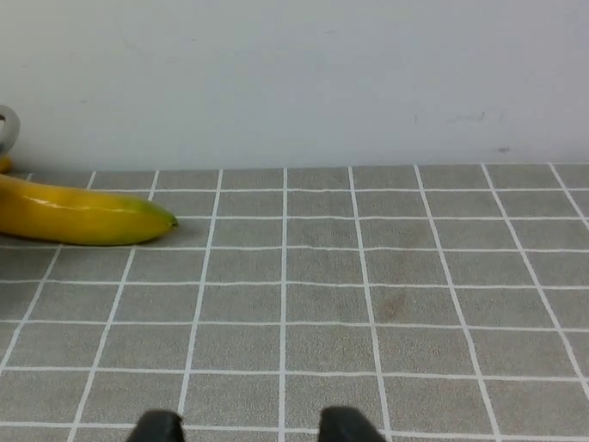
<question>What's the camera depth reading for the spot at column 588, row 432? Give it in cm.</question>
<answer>35.0 cm</answer>
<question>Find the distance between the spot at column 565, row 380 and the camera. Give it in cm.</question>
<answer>38.1 cm</answer>
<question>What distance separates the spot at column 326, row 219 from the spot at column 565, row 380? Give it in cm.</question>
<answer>18.9 cm</answer>
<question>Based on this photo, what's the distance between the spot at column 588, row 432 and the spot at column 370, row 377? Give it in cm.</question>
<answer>9.7 cm</answer>
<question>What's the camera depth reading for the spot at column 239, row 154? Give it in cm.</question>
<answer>59.2 cm</answer>
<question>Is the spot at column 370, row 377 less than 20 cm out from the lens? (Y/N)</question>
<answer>N</answer>
